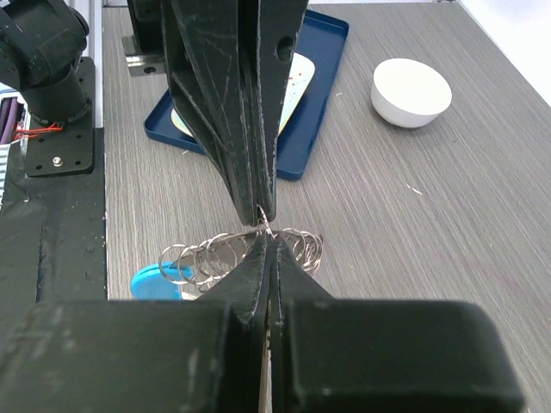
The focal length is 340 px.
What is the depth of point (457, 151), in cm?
47.9
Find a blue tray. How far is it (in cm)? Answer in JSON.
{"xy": [322, 39], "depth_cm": 57.2}
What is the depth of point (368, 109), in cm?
49.9
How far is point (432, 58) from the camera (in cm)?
58.8
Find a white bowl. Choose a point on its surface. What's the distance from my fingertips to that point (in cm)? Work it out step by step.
Where the fingertips would meet: pixel (270, 246), depth ≈ 14.9 cm
White bowl: pixel (410, 92), depth ≈ 49.3 cm
Forward = object depth − fingertip depth = 49.3 − 14.9 = 34.4 cm
Right of the fingertips ≈ 19.9 cm
Down from the fingertips ≈ -18.5 cm
Total distance = √(forward² + right² + down²) = √(34.4² + 19.9² + (-18.5)²) = 43.8 cm
